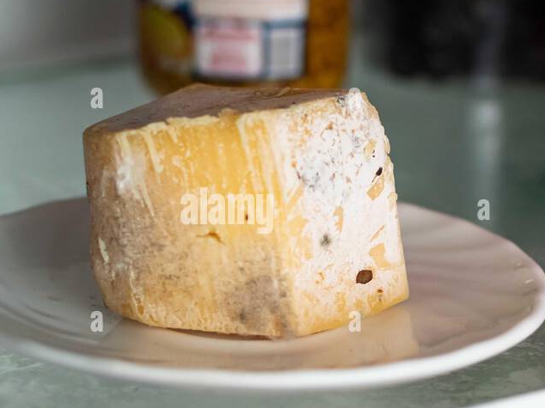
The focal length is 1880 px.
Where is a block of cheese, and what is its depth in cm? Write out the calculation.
Pixel: (245, 210)
Edge pixels: (88, 199), (397, 219)
Span in pixels = sqrt((397 - 88)^2 + (219 - 199)^2) = 310 px
Real span ≈ 7.8 cm
Distance = focal length * real span / span in pixels = 1880 * 7.8 / 310 = 47.3 cm
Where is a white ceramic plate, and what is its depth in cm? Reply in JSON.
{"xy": [390, 346], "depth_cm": 46.1}
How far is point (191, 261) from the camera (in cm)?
47.0
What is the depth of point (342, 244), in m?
0.477
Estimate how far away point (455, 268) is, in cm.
50.8
